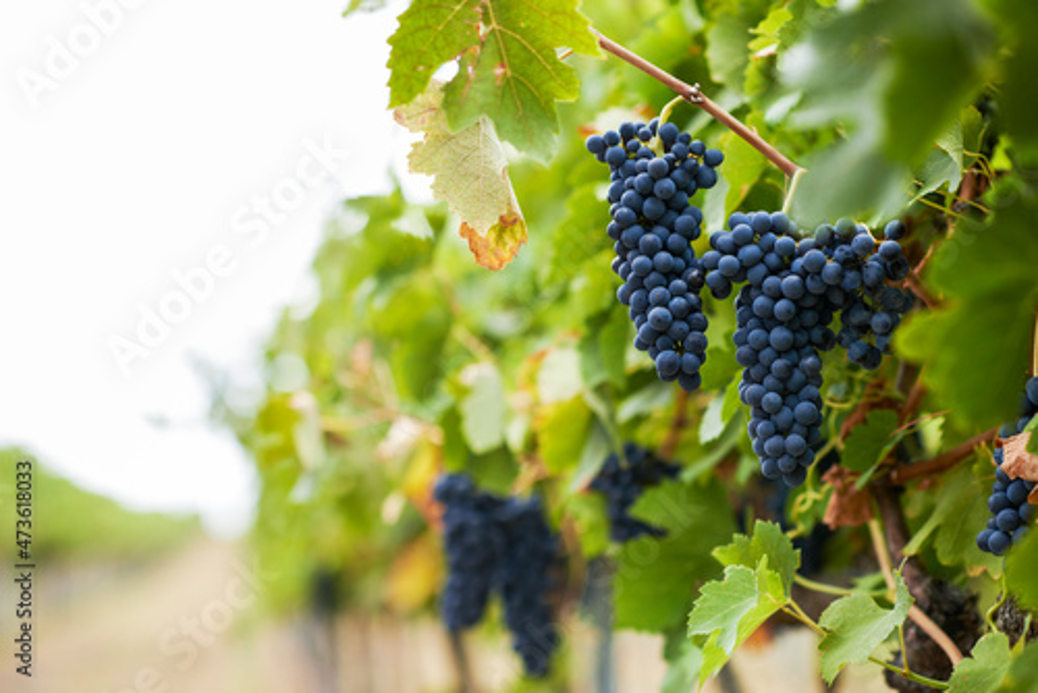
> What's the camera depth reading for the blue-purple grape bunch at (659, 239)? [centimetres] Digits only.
69.9
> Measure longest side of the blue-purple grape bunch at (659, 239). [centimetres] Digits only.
17.0
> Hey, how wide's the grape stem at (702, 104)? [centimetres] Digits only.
0.8
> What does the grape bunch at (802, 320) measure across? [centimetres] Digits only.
10.9
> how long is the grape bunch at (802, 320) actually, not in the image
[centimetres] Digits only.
15.6
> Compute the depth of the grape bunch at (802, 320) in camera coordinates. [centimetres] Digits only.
68.9
